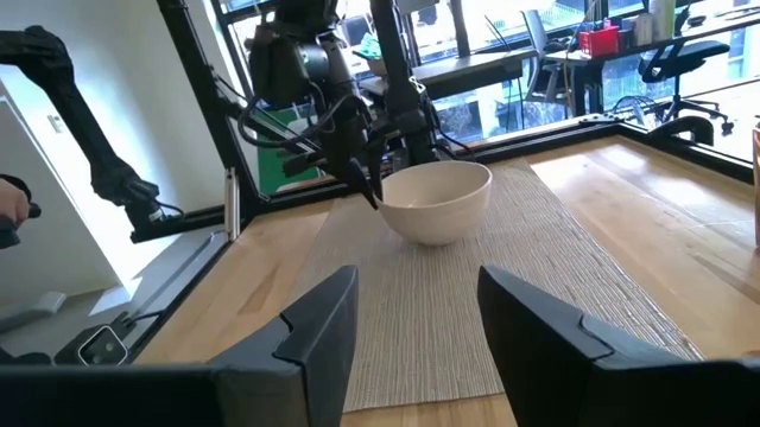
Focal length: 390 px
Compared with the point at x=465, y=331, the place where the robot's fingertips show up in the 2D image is higher.
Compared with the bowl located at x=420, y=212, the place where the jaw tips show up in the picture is lower.
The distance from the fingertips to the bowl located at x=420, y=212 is 0.327 m.
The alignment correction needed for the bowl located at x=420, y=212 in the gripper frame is 0.028 m to the right and 0.094 m down.
